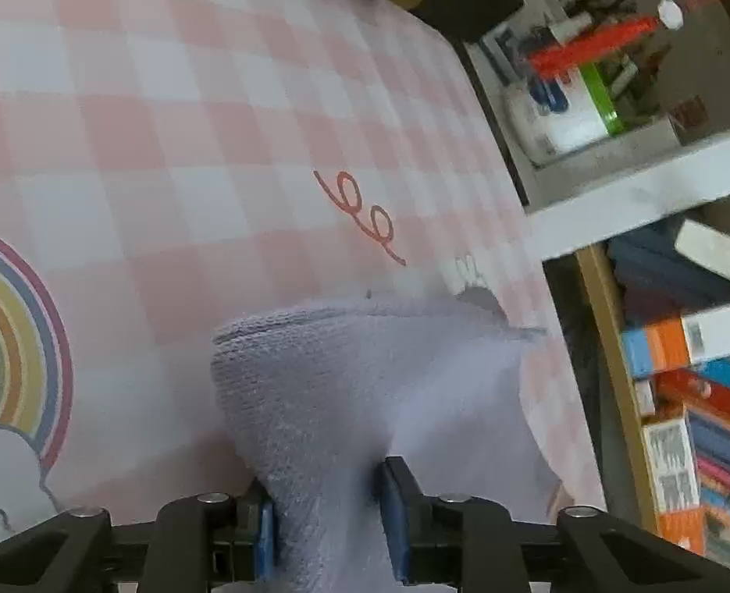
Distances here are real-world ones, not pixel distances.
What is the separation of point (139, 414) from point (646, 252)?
0.490 meters

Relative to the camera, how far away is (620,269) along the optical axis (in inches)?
20.40

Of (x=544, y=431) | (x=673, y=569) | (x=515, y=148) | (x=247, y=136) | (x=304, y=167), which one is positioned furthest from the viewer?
(x=515, y=148)

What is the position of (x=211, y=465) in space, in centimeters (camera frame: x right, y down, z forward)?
(-4.2, 4.6, 15.0)

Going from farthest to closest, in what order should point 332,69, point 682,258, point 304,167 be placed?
point 682,258, point 332,69, point 304,167

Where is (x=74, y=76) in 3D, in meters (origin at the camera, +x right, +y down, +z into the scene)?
(-0.085, -0.067, 0.149)

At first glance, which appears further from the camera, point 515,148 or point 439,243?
point 515,148

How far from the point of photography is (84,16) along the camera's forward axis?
157 millimetres

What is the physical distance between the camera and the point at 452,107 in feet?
1.344

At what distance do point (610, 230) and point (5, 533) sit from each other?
448 mm

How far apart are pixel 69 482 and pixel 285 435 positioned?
2.03 inches

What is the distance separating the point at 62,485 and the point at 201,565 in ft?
0.196

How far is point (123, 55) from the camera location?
0.167 m

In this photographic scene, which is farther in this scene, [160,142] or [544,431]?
[544,431]

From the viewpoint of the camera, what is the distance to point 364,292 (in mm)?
239

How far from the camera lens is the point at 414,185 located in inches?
12.29

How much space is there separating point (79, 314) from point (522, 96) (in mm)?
486

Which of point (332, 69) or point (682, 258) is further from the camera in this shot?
point (682, 258)

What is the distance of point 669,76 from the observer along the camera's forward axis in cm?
64.1

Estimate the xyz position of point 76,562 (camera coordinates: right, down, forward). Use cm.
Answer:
(-4.1, 3.8, 7.0)

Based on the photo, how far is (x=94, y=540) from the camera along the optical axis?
7.9cm

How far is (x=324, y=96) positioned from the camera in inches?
10.30

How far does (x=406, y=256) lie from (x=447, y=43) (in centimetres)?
27.7
